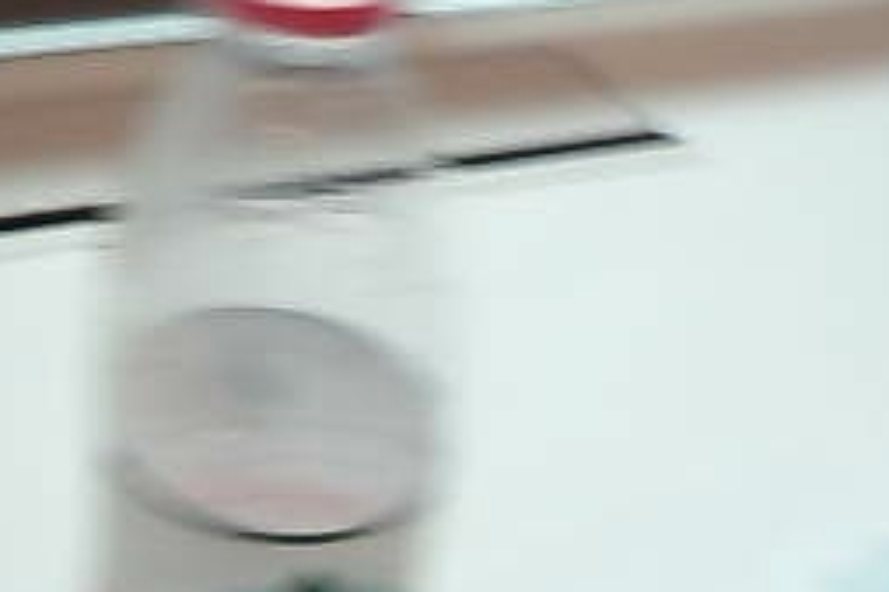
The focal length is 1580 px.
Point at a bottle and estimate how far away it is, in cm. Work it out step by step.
Location: (267, 464)
Edge pixels: (114, 410), (436, 421)
Span in pixels = sqrt((436 - 114)**2 + (421 - 410)**2) = 322 px
Physical span ~ 5.3 cm
Depth = focal length * physical span / span in pixels = 1580 * 5.3 / 322 = 26.0 cm
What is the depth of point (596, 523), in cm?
46.2
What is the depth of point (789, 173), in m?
0.670
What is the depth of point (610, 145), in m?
0.678
